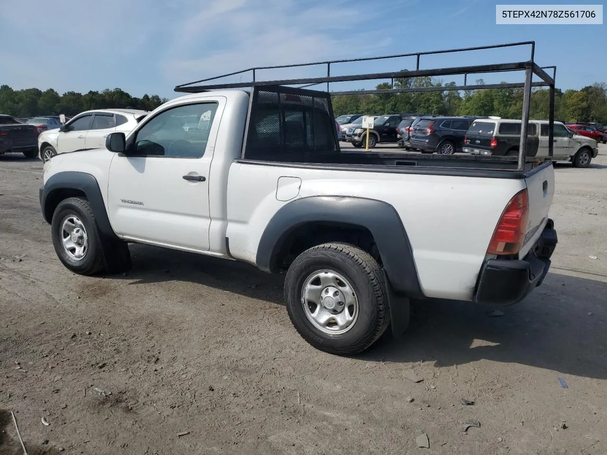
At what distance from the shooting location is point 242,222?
13.4ft

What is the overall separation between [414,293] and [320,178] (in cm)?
103

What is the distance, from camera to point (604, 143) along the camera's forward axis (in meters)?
40.0

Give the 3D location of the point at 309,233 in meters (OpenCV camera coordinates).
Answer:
(0.05, 0.05, 4.01)

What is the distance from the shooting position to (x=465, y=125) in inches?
768

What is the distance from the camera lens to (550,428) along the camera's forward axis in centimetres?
289

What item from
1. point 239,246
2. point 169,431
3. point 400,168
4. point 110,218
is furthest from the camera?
point 110,218

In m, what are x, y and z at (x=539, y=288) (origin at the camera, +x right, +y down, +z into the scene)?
(2.40, 0.62, 5.18)

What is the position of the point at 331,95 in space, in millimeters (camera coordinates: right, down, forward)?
(293, -1370, 5277)

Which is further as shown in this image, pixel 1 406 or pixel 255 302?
pixel 255 302

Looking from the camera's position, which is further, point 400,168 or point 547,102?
point 547,102

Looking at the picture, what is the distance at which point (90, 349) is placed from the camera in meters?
3.72

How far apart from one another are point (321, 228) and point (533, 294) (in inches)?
96.5

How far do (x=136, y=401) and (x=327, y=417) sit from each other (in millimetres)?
1155

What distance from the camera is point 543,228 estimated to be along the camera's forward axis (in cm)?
420

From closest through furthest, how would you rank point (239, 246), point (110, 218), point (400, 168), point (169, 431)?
point (169, 431), point (400, 168), point (239, 246), point (110, 218)

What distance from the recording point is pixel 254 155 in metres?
4.37

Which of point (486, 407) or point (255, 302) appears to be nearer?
point (486, 407)

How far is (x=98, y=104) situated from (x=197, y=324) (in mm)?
48847

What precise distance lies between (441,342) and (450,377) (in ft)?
1.81

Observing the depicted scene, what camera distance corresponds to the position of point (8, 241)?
261 inches

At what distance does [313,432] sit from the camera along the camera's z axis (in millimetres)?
2818

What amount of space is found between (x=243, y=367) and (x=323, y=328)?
2.11 ft
